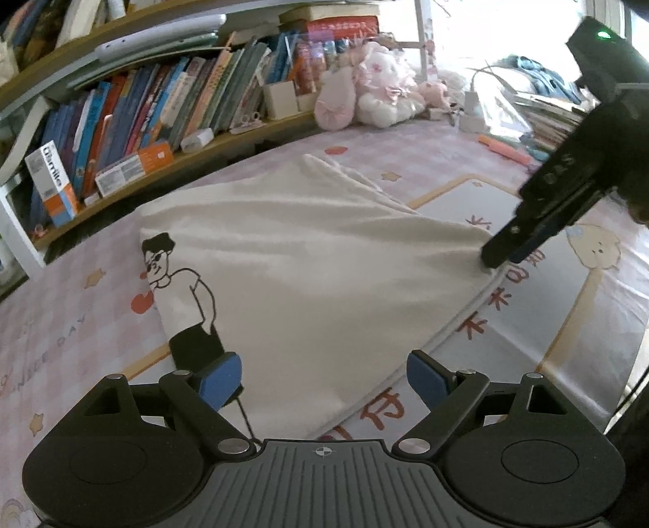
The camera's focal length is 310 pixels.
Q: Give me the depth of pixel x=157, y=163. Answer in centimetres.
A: Approximately 46.0cm
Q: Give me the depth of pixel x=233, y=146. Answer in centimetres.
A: Approximately 51.6cm
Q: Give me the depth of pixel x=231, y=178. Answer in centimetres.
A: Approximately 45.2cm
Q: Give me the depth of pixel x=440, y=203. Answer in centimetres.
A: Approximately 32.2cm
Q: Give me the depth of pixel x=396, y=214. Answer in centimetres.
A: Approximately 26.8cm
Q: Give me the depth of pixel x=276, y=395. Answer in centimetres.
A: Approximately 17.7cm
